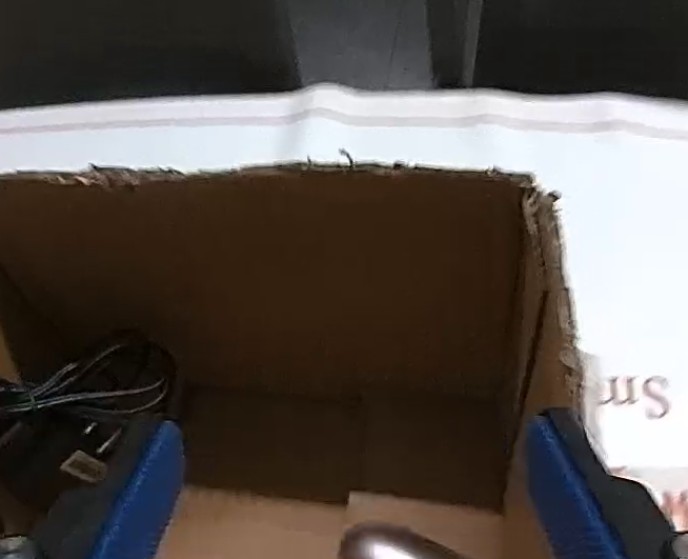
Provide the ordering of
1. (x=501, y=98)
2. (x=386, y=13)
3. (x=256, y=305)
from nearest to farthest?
1. (x=256, y=305)
2. (x=501, y=98)
3. (x=386, y=13)

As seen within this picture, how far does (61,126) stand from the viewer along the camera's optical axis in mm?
523

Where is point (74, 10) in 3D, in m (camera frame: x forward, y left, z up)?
(0.554, 0.264, 0.260)

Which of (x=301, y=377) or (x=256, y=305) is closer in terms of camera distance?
(x=256, y=305)

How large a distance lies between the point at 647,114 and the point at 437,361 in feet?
0.968

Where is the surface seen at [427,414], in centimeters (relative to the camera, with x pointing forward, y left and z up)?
(29.1, -3.8, -6.2)

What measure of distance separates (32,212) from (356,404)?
0.554 ft

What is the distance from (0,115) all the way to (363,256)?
1.639 ft

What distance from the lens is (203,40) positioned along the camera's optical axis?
542 millimetres

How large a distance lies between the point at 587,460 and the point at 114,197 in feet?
0.586

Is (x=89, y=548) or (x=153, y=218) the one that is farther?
(x=153, y=218)

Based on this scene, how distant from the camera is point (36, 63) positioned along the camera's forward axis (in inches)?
22.99

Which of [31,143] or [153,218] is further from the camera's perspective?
[31,143]

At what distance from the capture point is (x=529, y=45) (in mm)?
594

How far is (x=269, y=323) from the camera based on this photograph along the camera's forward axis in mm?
262

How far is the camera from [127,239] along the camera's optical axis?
233mm

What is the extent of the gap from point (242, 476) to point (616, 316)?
0.211m

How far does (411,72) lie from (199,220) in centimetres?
163.5

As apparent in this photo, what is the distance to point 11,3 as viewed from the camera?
1.841 feet

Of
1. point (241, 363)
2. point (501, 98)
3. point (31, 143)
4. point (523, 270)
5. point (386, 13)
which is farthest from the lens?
point (386, 13)

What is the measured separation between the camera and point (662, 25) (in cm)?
54.1

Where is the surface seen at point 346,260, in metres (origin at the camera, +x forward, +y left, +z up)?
(0.225, -0.001, 0.007)

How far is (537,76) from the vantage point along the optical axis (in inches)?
23.95
